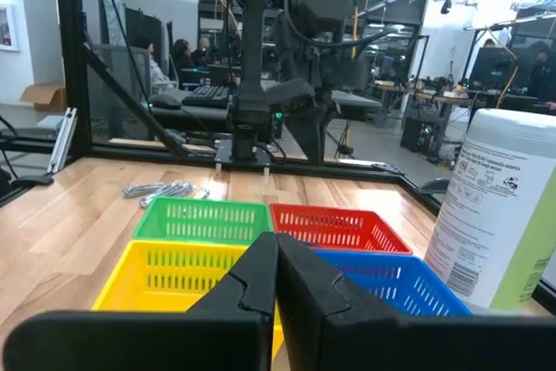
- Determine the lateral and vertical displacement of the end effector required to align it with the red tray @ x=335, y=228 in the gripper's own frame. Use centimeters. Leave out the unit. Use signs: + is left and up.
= -10.9, -16.0
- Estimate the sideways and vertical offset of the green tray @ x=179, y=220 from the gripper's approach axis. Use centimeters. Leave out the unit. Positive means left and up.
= 10.4, -14.2
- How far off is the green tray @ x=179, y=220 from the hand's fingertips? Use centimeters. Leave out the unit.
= 35.5
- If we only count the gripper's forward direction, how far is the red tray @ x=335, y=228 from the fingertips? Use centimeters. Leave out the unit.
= 32.0
